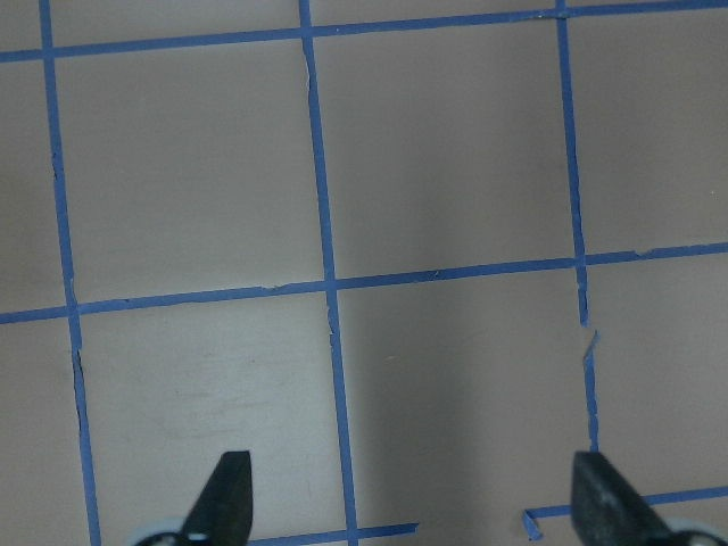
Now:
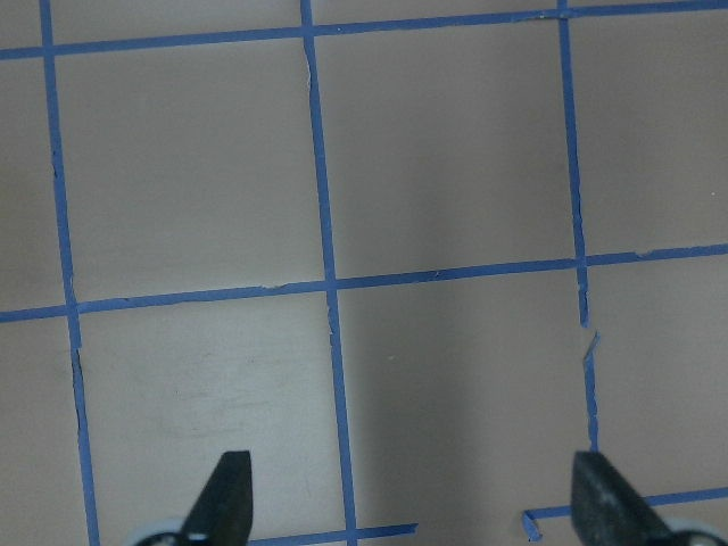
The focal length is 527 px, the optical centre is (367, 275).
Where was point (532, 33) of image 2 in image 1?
[531, 33]
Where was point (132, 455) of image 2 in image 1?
[133, 456]
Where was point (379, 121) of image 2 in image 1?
[378, 121]
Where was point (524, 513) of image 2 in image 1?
[525, 512]
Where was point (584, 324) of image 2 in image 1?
[583, 323]
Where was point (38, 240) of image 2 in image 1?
[38, 242]
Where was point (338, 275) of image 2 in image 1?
[338, 275]
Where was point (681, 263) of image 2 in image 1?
[681, 262]
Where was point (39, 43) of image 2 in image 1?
[39, 46]
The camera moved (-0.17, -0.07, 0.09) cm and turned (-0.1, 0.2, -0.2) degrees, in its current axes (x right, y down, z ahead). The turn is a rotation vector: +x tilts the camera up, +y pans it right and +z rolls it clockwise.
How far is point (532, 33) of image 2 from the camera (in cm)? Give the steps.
In image 1: (531, 33)
Lens distortion: small
Corrected for the turn = (531, 33) rotated by (0.1, -0.2, 0.2) degrees = (530, 33)
Disparity in x = 530 − 532 = -2 px, too small to triangulate
Depth by eye ≈ 50.3 cm
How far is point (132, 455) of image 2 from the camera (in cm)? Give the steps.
In image 1: (133, 456)
Lens distortion: small
Corrected for the turn = (133, 456) rotated by (0.1, -0.2, 0.2) degrees = (130, 454)
Disparity in x = 130 − 132 = -2 px, too small to triangulate
Depth by eye ≈ 49.3 cm
